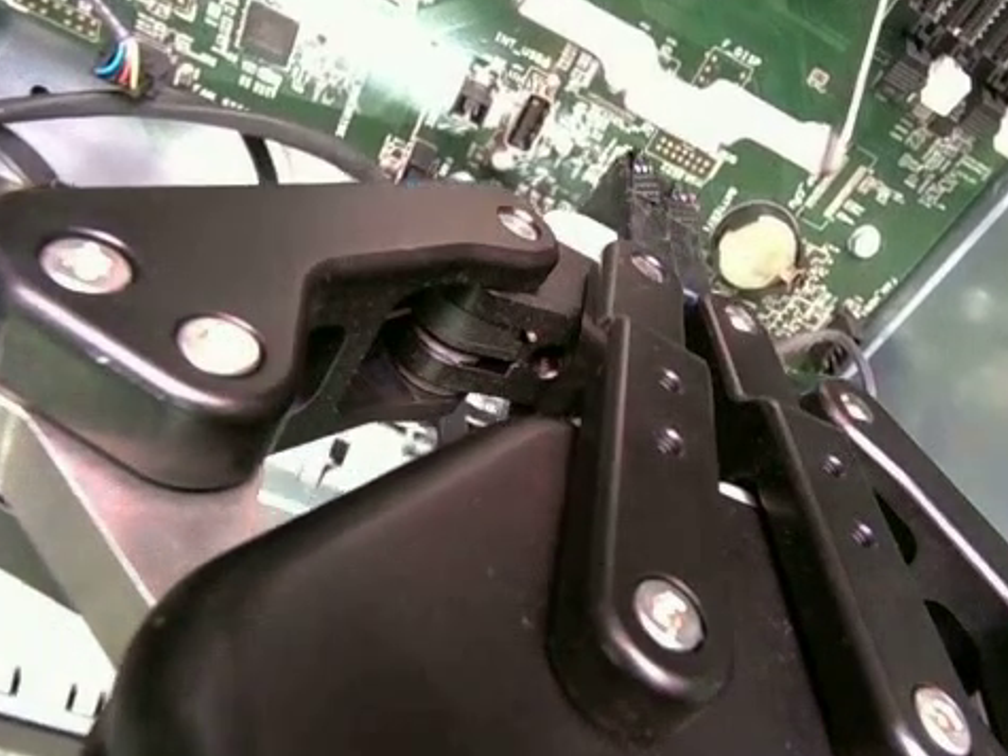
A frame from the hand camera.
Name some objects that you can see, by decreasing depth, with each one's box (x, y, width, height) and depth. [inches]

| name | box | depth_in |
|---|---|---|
| black cable | [775, 329, 104, 68] | 8.9 |
| black cable | [242, 134, 38, 51] | 8.1 |

